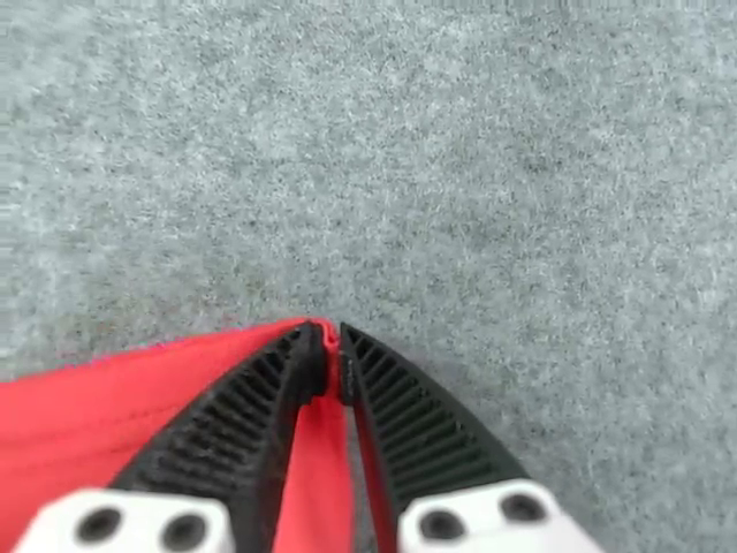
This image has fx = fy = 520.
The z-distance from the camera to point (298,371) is twelve centimetres.
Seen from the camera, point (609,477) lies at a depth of sixteen centimetres.
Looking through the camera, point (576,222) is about seventeen centimetres away.
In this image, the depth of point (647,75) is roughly eighteen centimetres.
